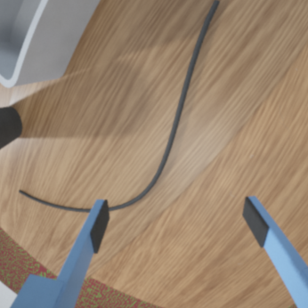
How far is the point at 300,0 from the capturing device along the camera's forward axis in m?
0.149

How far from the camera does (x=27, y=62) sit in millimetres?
171

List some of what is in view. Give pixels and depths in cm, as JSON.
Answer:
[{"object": "bin", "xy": [16, 9], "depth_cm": 21.3}]

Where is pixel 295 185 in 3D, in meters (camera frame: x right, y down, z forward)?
(0.172, 0.045, 0.233)

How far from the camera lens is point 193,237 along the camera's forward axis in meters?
0.298

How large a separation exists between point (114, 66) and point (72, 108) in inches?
3.11

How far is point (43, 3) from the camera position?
138 millimetres

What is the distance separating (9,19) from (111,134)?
21.9cm

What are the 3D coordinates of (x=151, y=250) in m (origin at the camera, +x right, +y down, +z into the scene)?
(-0.004, 0.154, 0.328)

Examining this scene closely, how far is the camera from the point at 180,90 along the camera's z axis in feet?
0.722

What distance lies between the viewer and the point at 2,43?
0.740 ft

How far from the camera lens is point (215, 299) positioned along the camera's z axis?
1.170 feet

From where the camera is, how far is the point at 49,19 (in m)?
0.155
